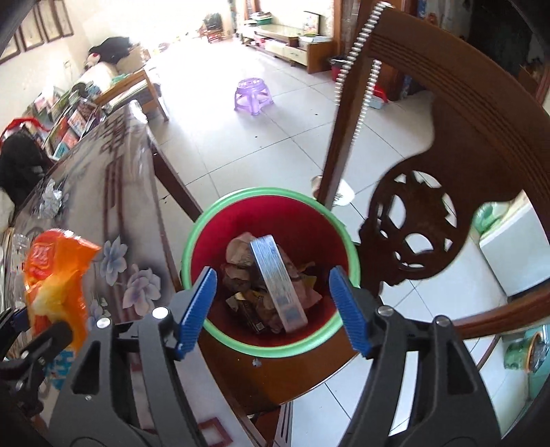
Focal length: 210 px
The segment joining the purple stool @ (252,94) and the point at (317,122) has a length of 53.6 centimetres.
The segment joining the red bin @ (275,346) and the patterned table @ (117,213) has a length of 27.6 centimetres.
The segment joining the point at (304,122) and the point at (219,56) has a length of 230.0 centimetres.
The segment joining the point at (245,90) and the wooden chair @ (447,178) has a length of 157.6 centimetres.
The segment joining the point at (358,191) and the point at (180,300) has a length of 115.2 centimetres.
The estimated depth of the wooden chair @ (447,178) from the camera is 17.5 centimetres.
